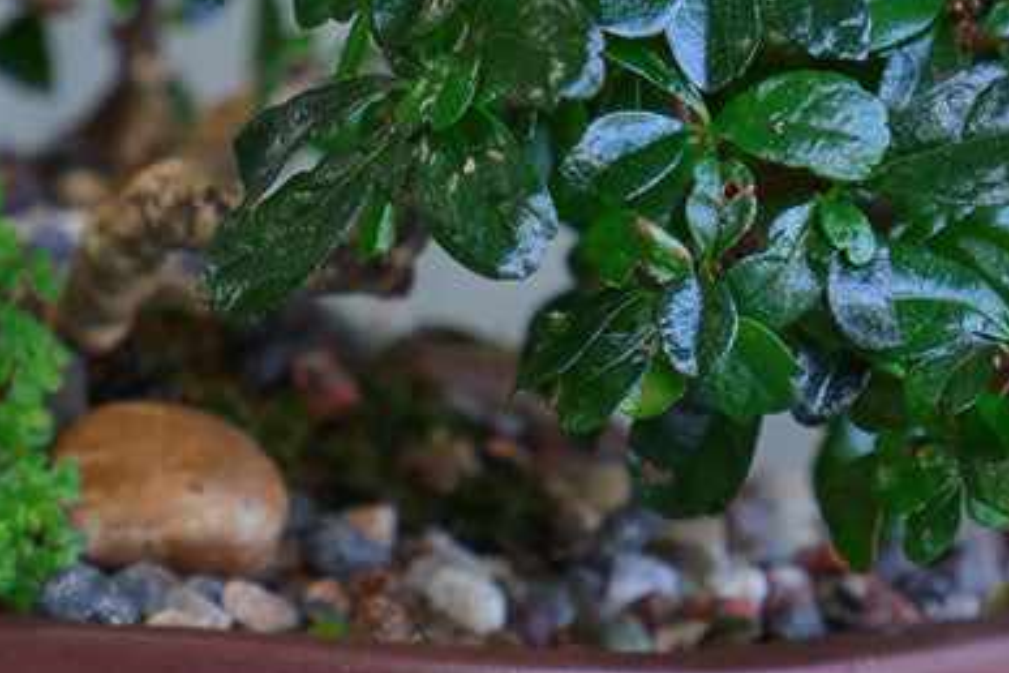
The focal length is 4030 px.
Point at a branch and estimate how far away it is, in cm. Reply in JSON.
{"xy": [170, 230], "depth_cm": 58.9}
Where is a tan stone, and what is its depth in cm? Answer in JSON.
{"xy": [173, 489], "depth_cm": 56.6}
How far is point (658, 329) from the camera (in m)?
0.485
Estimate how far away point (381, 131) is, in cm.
49.0
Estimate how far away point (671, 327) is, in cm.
48.3
